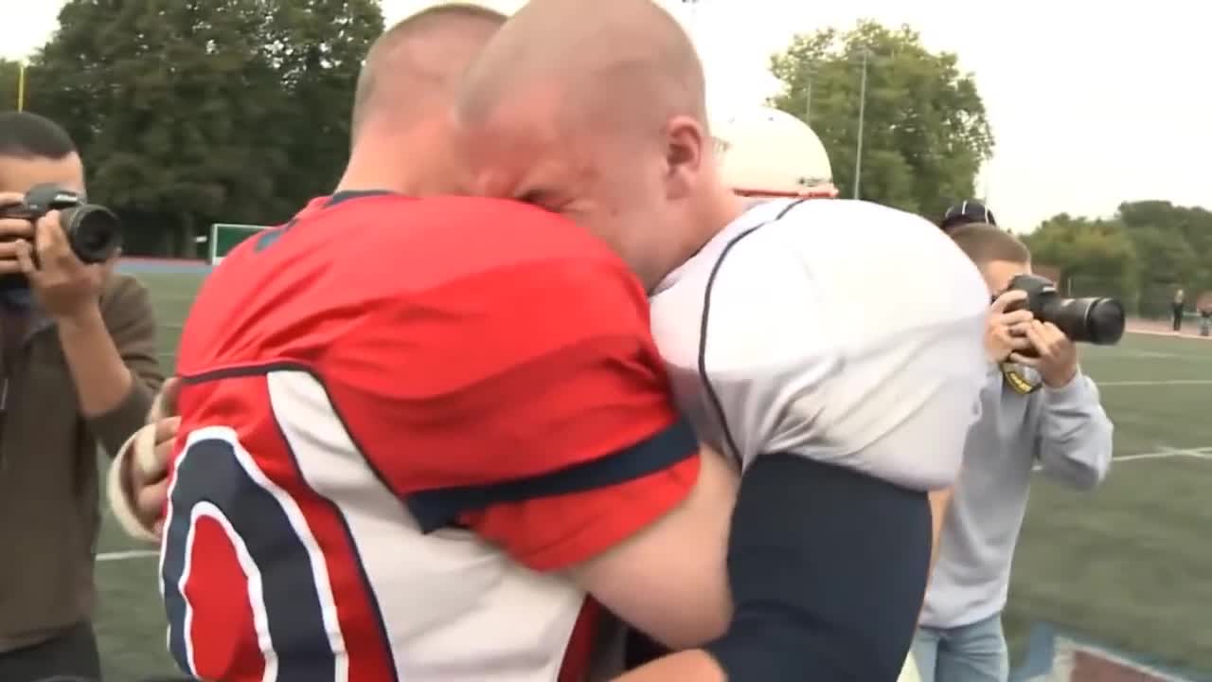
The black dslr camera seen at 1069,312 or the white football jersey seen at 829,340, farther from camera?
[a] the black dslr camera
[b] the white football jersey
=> a
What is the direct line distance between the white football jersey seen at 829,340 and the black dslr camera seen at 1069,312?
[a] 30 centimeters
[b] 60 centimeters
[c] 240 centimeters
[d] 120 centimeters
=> c
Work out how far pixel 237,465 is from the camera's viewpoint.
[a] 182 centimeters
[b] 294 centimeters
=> a
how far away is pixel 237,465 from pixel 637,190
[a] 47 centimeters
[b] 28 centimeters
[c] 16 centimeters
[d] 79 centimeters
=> a
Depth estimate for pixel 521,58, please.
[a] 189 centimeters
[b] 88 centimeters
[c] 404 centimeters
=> a
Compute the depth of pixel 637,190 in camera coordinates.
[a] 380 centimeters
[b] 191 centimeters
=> b
